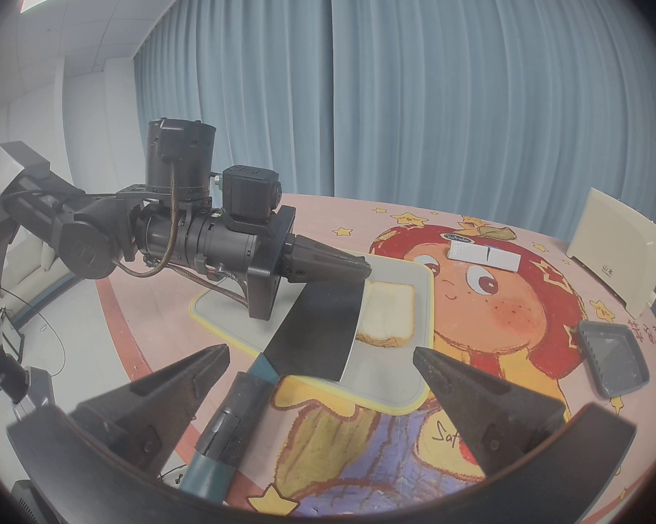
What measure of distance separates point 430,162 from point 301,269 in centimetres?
94.4

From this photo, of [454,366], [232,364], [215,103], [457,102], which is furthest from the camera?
[215,103]

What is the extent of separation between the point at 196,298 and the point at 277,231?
6.12 inches

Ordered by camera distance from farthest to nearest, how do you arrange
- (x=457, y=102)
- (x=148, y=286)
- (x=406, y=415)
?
(x=457, y=102) → (x=148, y=286) → (x=406, y=415)

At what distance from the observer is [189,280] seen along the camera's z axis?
24.3 centimetres

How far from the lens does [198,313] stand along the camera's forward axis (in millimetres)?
191

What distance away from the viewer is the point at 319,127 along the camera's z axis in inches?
34.59

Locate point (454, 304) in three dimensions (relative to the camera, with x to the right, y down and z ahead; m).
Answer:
(0.144, 0.049, 0.199)

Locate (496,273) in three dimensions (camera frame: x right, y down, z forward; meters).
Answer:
(0.249, 0.020, 0.237)

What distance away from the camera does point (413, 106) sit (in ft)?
2.30

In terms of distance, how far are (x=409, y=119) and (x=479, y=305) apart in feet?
3.05

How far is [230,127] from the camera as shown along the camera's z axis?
115.4cm

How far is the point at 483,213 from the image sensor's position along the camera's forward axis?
2.593ft

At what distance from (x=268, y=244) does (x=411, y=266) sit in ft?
0.66

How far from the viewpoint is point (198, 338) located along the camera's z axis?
166 mm

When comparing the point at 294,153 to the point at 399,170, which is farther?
the point at 294,153

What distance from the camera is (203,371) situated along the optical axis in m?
0.07

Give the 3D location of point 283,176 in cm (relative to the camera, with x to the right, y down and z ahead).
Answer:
(-27.9, -54.2, 116.2)

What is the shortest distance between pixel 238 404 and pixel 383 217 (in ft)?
1.39

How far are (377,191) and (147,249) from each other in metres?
0.99

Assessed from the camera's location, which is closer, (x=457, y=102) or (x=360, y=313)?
(x=360, y=313)

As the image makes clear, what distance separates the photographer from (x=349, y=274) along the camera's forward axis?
167 mm

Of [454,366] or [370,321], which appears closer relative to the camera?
[454,366]
